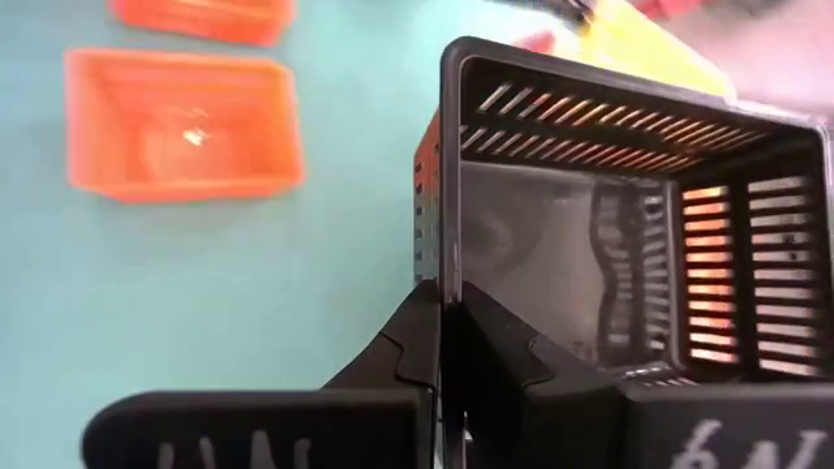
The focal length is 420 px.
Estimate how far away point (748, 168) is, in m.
0.178
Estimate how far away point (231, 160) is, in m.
0.386
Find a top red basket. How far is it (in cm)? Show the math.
Location: (250, 21)
Endpoints: (125, 22), (288, 22)
Span in pixels = 288 - 125 = 163 px
Real span ≈ 14.4 cm
Depth = focal length × real span / span in pixels = 420 × 14.4 / 163 = 37.1 cm
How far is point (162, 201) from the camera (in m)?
0.349
